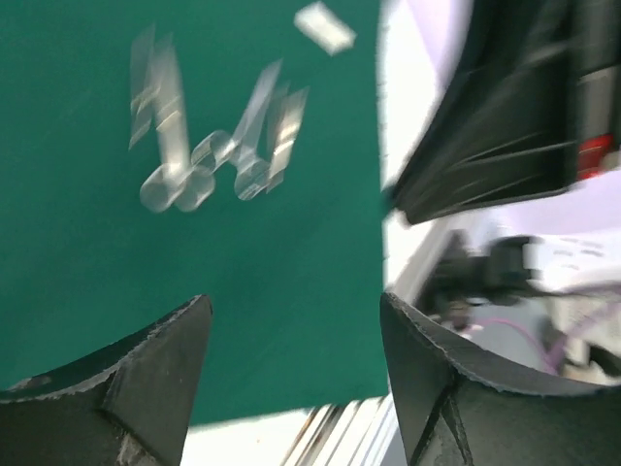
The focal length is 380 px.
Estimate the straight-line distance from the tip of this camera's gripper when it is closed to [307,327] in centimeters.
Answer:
25.8

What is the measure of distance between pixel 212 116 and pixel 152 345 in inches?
11.84

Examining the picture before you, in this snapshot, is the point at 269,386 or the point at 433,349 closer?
the point at 433,349

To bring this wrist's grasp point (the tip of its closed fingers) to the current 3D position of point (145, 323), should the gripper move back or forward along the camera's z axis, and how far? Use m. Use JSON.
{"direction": "forward", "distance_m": 0.140}

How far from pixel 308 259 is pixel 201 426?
18.7 centimetres

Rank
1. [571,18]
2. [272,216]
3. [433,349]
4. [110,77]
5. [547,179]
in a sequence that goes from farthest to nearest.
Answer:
[272,216], [110,77], [547,179], [571,18], [433,349]

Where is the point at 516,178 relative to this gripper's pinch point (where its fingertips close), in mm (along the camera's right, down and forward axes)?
(105, -53, 34)

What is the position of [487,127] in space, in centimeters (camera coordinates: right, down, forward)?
(7.5, -4.8, 16.6)

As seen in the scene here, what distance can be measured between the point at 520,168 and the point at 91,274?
11.02 inches

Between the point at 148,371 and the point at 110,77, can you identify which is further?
the point at 110,77

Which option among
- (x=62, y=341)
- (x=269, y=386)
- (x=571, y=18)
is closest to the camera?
(x=571, y=18)

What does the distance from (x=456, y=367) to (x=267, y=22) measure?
0.437 meters

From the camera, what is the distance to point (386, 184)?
0.530 m

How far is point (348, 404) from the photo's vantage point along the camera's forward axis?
16.74 inches

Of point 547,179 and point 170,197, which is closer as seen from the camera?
point 547,179

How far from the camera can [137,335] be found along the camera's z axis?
10.1 cm

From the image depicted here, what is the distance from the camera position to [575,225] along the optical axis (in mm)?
740

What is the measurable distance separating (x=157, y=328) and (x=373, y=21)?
0.588 m

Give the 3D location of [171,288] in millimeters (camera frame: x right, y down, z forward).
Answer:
(-118, 43, 306)

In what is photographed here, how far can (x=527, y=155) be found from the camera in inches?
6.94

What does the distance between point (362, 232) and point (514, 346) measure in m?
0.481

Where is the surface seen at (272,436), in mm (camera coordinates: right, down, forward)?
(-42, 188, 353)

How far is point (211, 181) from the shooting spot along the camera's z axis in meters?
0.343

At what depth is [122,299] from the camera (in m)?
0.280

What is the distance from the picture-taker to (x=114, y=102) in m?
0.295

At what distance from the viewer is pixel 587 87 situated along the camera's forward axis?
148mm

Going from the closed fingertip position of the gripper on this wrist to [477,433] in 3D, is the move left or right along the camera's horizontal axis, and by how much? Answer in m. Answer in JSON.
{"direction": "right", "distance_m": 0.036}
